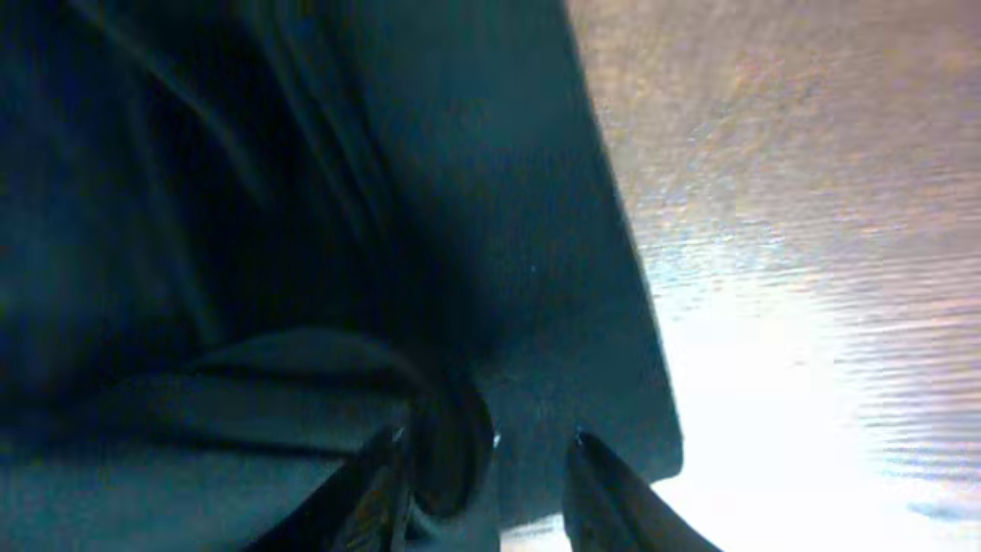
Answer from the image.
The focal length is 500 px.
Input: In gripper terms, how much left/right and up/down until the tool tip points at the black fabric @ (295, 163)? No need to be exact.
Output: left: 0.05 metres / up: 0.04 metres
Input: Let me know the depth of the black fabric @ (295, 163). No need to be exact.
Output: 0.13 metres
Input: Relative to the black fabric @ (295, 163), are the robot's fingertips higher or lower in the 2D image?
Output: lower
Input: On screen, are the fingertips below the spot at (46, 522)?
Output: no
